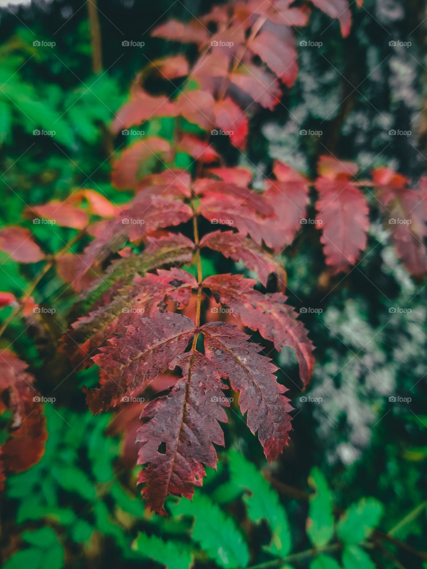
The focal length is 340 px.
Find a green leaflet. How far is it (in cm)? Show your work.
Pixel: (262, 503)
Edge pixels: (232, 450), (289, 550)
Size in pixels = √((289 − 232)² + (550 − 450)²) = 115 px
Actual size ≈ 4.1 cm
Depth = focal length × actual size / size in pixels = 340 × 4.1 / 115 = 12.1 cm
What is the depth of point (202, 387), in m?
0.077
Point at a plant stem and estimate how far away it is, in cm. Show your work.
Pixel: (198, 274)
Edge pixels: (193, 197), (195, 349)
Size in pixels = √((195 − 193)² + (349 − 197)²) = 152 px
Actual size ≈ 4.5 cm
Depth = focal length × actual size / size in pixels = 340 × 4.5 / 152 = 10.1 cm
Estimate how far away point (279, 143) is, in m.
0.163
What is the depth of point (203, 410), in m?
0.075
